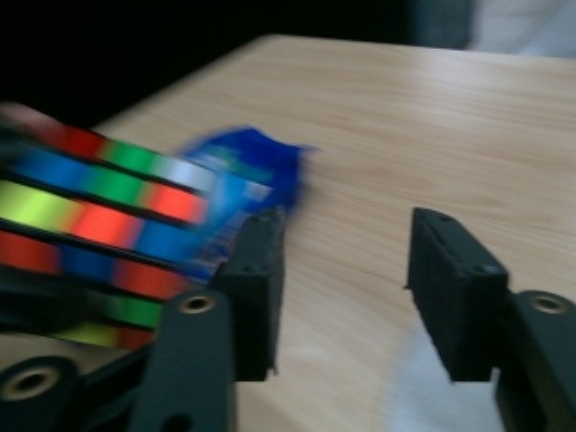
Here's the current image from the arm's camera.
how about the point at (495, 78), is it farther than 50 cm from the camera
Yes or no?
no
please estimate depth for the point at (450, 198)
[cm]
The depth is 28.2 cm.
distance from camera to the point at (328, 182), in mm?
Its depth is about 331 mm.
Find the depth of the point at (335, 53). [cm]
54.9 cm from the camera.
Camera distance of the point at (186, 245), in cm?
The depth is 13.6 cm.
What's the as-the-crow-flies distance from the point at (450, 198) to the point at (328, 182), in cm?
Estimated: 10.0 cm.
